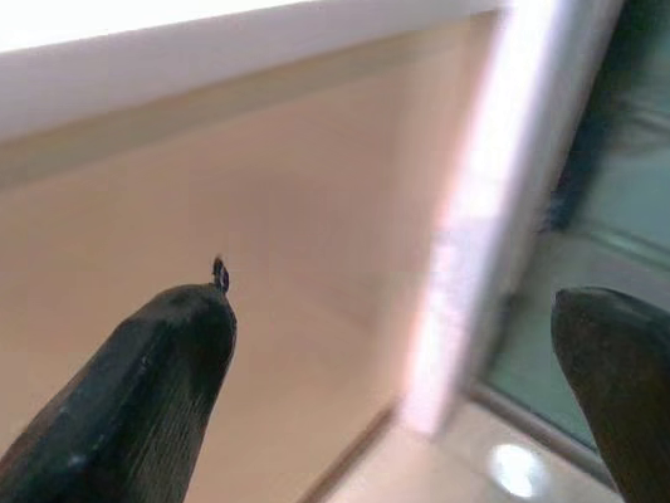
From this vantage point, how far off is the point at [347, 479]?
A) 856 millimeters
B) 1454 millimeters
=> A) 856 millimeters
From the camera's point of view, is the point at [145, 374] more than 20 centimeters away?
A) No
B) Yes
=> A) No
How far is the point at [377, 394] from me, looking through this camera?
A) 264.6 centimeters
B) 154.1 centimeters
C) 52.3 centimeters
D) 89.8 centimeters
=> D) 89.8 centimeters
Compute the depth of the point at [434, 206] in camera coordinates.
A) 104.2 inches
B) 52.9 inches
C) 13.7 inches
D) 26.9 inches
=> D) 26.9 inches
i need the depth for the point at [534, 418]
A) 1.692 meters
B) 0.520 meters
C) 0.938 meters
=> C) 0.938 meters
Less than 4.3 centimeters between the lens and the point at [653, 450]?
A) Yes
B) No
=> B) No
